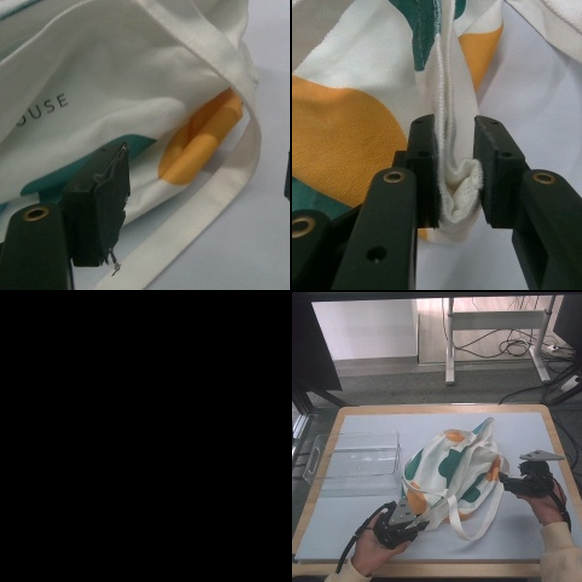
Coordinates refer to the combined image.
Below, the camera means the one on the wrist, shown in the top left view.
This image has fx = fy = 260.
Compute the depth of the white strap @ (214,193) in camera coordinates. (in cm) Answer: 18.5
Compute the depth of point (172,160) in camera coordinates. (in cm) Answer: 18.5
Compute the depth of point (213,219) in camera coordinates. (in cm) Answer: 17.7
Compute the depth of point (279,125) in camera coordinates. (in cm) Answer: 21.1
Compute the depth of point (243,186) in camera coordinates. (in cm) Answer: 17.7
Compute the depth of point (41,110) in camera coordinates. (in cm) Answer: 18.7
